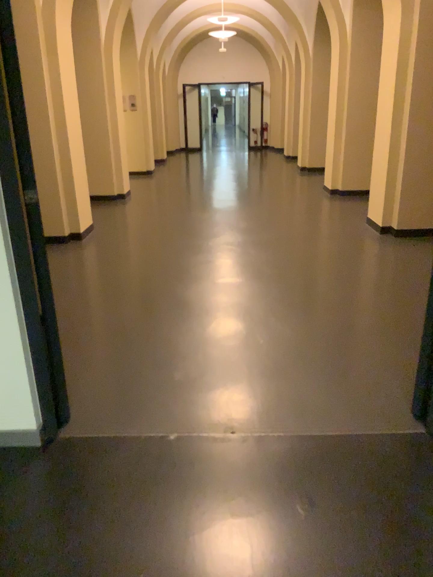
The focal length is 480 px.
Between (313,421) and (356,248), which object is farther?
(356,248)

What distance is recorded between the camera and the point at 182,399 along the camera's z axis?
2.51 meters

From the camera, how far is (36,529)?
5.65ft

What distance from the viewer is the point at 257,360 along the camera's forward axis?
9.47 feet

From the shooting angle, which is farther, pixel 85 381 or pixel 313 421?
pixel 85 381

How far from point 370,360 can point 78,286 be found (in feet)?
8.18

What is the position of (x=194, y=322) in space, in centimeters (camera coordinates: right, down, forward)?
(-15, 29, 343)

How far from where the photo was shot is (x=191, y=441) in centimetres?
217

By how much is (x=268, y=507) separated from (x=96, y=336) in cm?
184

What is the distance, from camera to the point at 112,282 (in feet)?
13.9

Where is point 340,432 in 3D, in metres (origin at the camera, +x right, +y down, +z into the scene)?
(0.57, 0.69, 2.21)

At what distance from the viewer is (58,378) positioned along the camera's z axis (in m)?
2.20

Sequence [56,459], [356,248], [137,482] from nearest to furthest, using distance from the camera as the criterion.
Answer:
1. [137,482]
2. [56,459]
3. [356,248]

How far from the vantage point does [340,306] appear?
3594 mm

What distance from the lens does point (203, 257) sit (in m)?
4.80

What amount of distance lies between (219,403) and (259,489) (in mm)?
630

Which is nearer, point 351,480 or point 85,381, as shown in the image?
point 351,480

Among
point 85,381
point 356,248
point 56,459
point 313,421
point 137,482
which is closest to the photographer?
point 137,482

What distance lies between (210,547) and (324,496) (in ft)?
1.62

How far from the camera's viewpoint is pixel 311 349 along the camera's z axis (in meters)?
2.99

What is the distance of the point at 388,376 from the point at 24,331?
1887mm

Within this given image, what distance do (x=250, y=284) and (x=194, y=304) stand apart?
0.61 m

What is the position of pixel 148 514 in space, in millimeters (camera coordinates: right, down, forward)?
(-246, 856, 1779)
